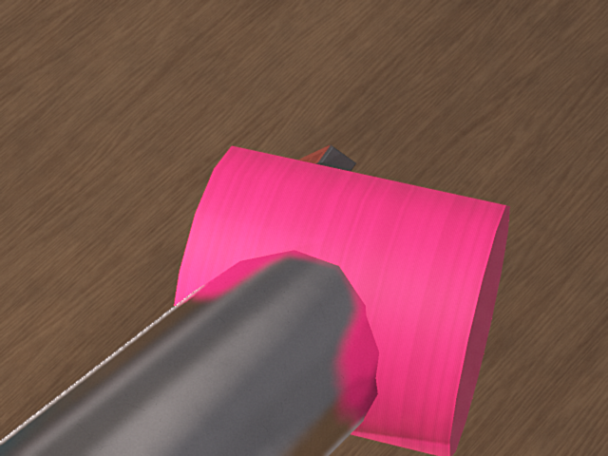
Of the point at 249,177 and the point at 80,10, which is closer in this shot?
the point at 249,177

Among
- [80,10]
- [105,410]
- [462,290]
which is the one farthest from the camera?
[80,10]

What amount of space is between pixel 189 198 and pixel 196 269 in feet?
5.44

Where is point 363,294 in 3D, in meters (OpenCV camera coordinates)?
(0.023, 0.026, 0.682)

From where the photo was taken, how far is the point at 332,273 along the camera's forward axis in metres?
0.68

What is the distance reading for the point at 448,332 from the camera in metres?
0.68

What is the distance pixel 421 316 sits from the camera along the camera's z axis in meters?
0.68

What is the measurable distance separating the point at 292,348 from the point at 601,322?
161.6 cm

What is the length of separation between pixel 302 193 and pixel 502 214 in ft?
0.26

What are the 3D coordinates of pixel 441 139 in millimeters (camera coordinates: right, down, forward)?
(188, -122, 2408)

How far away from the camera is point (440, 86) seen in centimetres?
246.8

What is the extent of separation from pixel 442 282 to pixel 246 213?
83 mm

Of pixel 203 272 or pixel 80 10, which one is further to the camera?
pixel 80 10

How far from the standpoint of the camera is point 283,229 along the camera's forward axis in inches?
27.29

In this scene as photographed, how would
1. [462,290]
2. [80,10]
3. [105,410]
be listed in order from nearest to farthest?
[105,410], [462,290], [80,10]

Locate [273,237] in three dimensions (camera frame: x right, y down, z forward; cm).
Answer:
(-1.2, 0.4, 69.2)

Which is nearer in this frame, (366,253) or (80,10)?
(366,253)

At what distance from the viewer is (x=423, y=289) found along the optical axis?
680mm

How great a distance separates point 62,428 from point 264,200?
0.502ft

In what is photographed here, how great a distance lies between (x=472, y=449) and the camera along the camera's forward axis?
6.903 ft

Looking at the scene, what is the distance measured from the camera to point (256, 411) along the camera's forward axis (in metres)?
0.62

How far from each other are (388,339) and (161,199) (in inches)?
66.30

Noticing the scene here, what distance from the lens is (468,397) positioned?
0.75m
